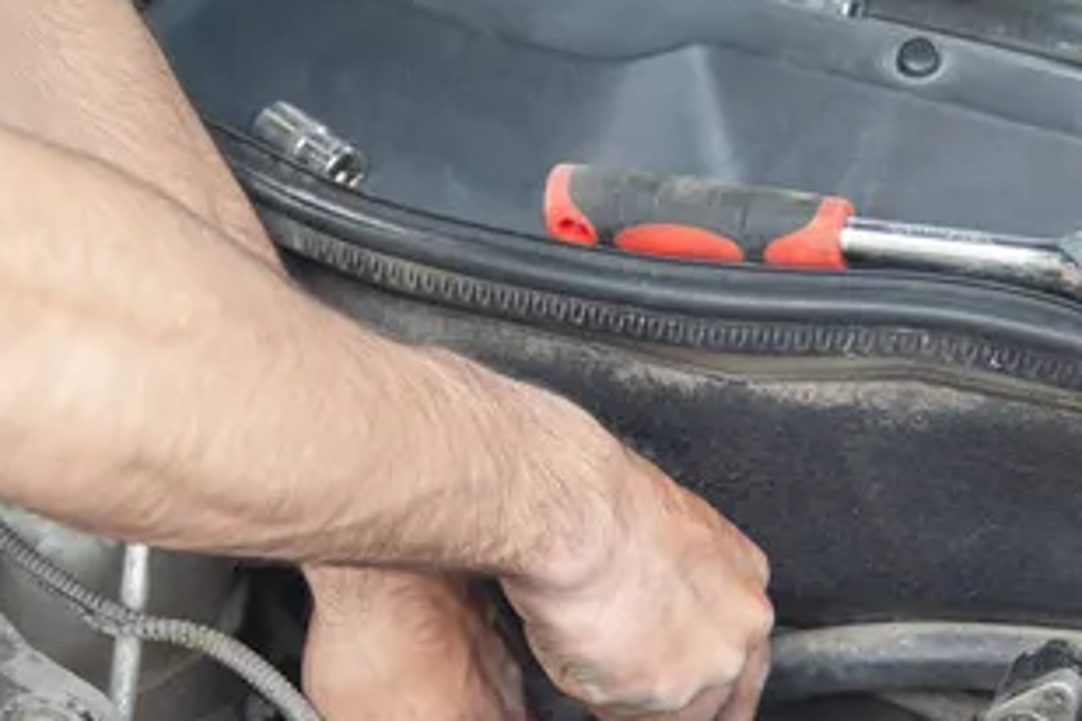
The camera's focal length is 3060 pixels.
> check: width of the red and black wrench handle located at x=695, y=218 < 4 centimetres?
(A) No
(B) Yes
(B)
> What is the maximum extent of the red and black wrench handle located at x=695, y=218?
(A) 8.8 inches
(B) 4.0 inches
(B)
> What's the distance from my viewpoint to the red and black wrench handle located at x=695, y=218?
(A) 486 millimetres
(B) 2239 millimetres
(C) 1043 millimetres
(C)
